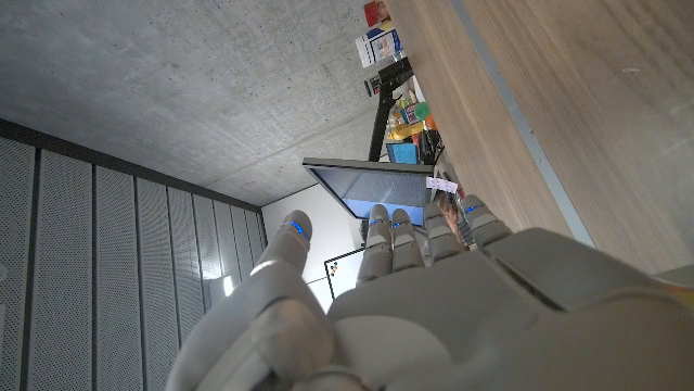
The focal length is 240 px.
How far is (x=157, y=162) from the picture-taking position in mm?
1526

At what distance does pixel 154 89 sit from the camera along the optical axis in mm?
1089

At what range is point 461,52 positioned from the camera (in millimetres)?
307

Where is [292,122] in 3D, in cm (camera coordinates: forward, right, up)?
(154.6, -36.0, 50.5)

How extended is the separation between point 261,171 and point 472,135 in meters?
1.858

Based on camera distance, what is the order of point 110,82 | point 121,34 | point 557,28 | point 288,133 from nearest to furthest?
1. point 557,28
2. point 121,34
3. point 110,82
4. point 288,133

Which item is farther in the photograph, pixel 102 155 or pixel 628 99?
pixel 102 155

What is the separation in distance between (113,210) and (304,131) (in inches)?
44.91

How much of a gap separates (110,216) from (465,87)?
1.706 m

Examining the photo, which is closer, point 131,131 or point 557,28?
point 557,28

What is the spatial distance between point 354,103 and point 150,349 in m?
1.691

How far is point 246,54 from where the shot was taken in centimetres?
106.1

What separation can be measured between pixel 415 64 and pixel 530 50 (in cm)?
36.7

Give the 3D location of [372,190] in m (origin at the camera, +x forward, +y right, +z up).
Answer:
(0.775, 0.078, 0.050)

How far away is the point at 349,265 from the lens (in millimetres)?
2002

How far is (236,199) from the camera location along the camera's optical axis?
2.294 metres

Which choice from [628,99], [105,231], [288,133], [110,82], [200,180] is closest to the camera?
[628,99]

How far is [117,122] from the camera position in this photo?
3.886ft

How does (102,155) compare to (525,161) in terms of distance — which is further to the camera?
(102,155)

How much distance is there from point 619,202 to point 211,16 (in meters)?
1.197

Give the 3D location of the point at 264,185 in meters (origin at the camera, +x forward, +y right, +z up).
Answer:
(2.193, -0.768, 0.188)

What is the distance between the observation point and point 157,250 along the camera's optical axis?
56.58 inches

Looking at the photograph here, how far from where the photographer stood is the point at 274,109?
1401 mm
